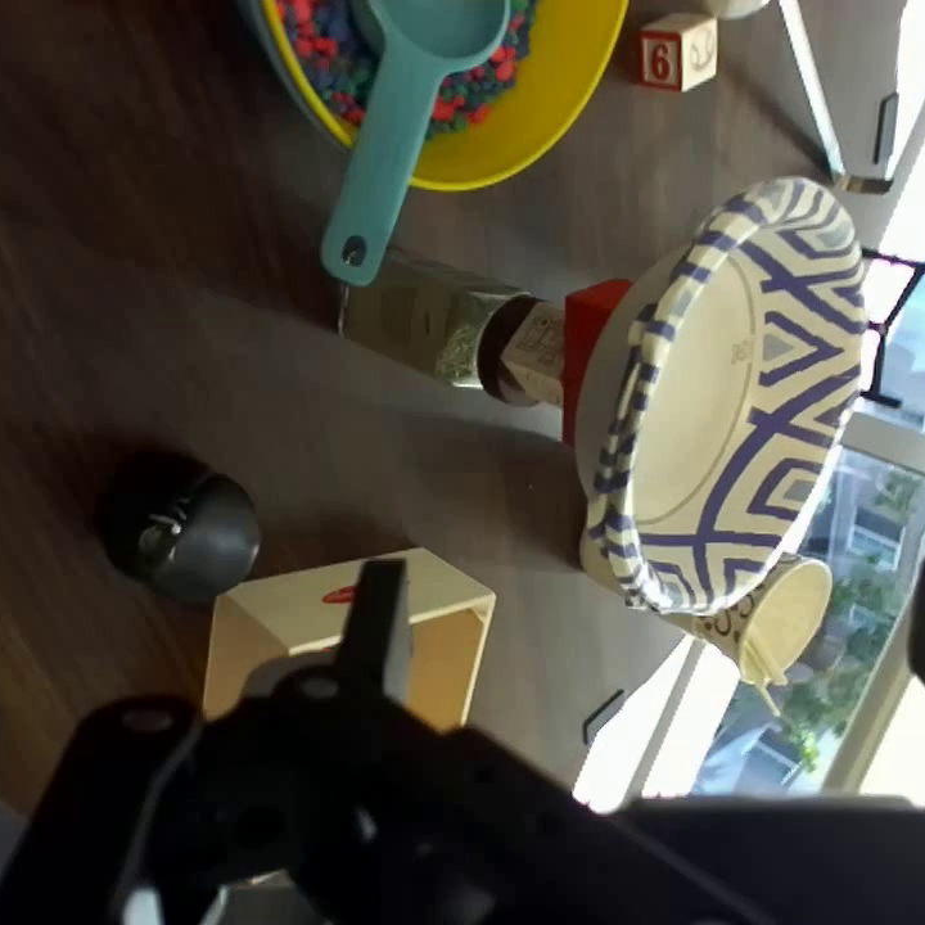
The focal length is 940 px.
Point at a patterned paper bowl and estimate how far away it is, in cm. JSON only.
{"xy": [726, 355], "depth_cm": 35.8}
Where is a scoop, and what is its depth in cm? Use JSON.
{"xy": [436, 36], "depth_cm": 34.6}
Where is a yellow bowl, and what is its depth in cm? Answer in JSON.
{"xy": [469, 158], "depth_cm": 37.8}
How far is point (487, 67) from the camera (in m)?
0.39
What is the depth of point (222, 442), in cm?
41.9
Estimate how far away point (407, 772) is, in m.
0.09
